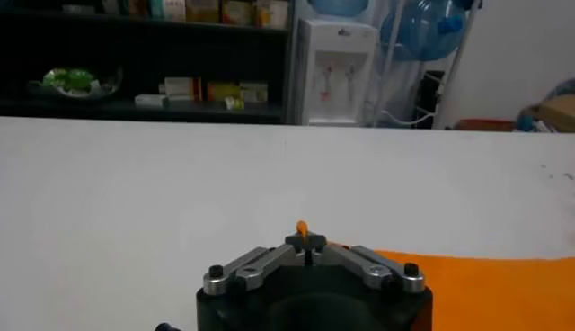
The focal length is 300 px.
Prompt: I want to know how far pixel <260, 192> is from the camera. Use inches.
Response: 13.0 inches

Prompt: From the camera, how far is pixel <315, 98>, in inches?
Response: 54.2 inches

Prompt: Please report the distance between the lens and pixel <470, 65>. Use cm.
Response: 178.1 centimetres

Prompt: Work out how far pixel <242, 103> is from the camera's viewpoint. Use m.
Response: 1.466 metres

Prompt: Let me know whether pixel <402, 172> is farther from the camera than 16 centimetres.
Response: Yes

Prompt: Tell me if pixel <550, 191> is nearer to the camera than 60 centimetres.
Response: Yes

